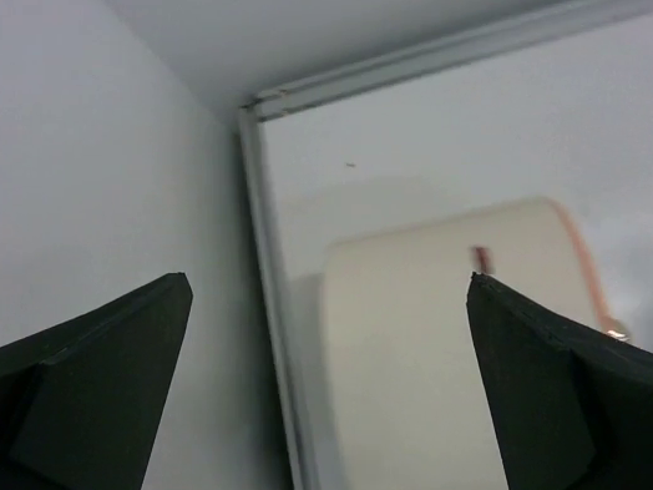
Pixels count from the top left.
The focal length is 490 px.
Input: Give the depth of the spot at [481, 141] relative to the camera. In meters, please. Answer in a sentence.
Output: The estimated depth of the spot at [481, 141] from the camera is 0.57 meters.
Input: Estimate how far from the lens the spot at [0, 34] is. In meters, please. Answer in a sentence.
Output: Measured from the camera, the spot at [0, 34] is 0.36 meters away.
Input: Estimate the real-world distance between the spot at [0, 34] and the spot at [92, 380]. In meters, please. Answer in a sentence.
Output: The spot at [92, 380] lies at a distance from the spot at [0, 34] of about 0.37 meters.
